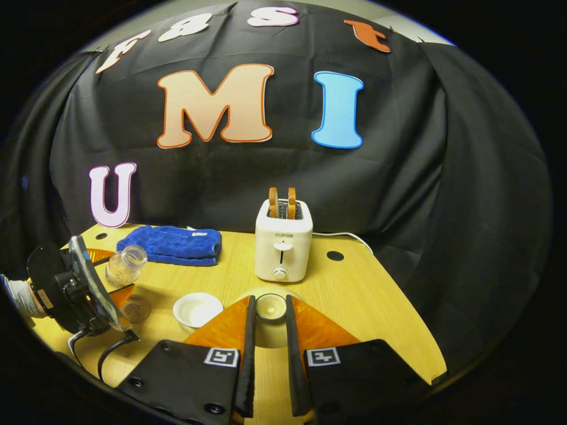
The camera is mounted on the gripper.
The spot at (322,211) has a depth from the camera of 619 millimeters.
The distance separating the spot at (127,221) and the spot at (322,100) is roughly 930 millimeters.
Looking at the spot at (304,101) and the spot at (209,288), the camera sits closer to the spot at (209,288).
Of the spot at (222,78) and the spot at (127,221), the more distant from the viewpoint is the spot at (127,221).
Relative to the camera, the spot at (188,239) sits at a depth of 539 millimeters.
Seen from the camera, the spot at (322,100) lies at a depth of 491 millimeters.
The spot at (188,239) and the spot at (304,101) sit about 611 millimeters from each other.
